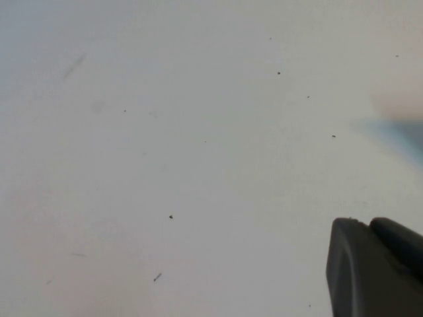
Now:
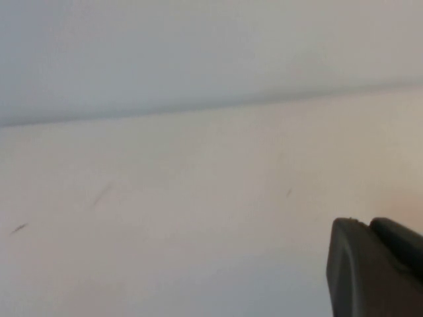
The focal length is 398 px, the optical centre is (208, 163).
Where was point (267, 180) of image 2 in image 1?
[242, 69]
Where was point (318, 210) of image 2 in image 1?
[293, 103]
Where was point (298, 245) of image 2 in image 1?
[268, 136]
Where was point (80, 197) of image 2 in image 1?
[35, 72]
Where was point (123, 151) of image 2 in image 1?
[84, 26]
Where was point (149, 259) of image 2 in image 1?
[109, 140]
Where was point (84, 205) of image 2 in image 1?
[38, 80]
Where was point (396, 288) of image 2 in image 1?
on the gripper
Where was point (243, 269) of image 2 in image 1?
[209, 156]
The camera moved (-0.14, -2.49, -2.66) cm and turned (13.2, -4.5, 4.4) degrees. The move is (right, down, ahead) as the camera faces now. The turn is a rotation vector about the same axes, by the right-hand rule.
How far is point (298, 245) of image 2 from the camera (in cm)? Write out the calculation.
Match in image 1: (268, 136)
Lens distortion: small
Without the rotation = (268, 136) rotated by (-13.2, 4.5, -4.4) degrees = (303, 223)
Shift in y = 223 - 245 = -22 px
Pixels from centre = 223 - 163 = 60 px
Depth = (focal length · move down - pixels from centre · move ahead) / shift = (398 · (-2.49) - 60 · (-2.66)) / (-22) = (-991.02 - (-159.6)) / (-22) = -831.42 / (-22) = 37.8 cm
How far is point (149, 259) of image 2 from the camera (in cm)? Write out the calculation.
Match in image 1: (109, 140)
Lens distortion: small
Without the rotation = (109, 140) rotated by (-13.2, 4.5, -4.4) degrees = (143, 239)
Shift in y = 239 - 259 = -20 px
Pixels from centre = 239 - 163 = 76 px
Depth = (focal length · move down - pixels from centre · move ahead) / shift = (398 · (-2.49) - 76 · (-2.66)) / (-20) = (-991.02 - (-202.16)) / (-20) = -788.86 / (-20) = 39.4 cm
